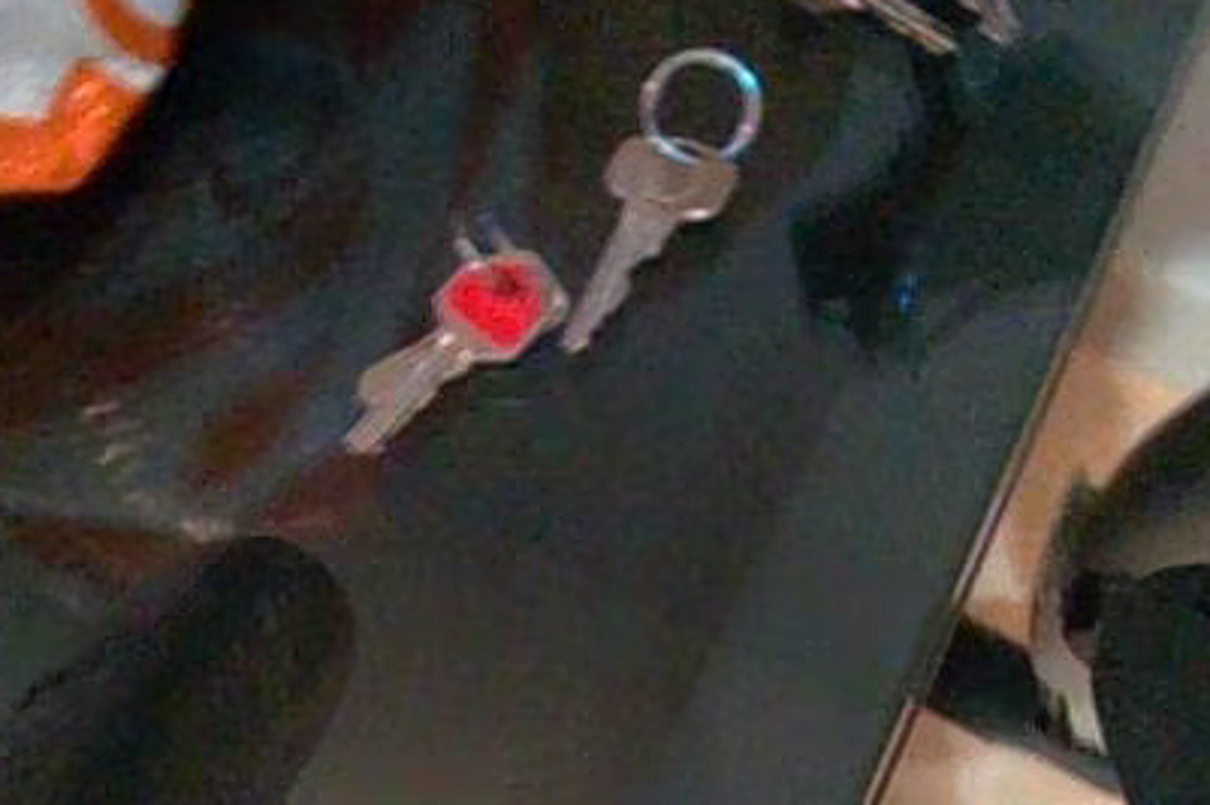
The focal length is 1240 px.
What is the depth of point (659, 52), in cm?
28.4
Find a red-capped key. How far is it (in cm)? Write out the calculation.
Pixel: (505, 296)
Edge pixels: (350, 428), (539, 258)
Size in pixels = √((539 - 350)² + (428 - 258)²) = 254 px
Real size ≈ 5.4 cm
Depth = focal length × real size / size in pixels = 1240 × 5.4 / 254 = 26.4 cm
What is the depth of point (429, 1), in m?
0.291
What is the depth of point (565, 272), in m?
0.270
